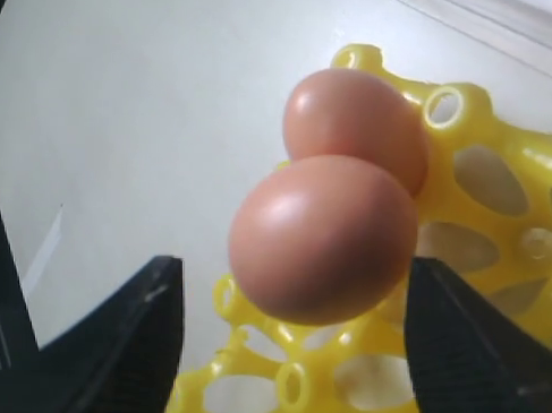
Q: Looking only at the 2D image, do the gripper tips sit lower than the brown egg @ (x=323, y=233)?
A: yes
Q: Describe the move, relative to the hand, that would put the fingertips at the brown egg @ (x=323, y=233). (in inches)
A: right 0.2, then up 0.4, then forward 0.3
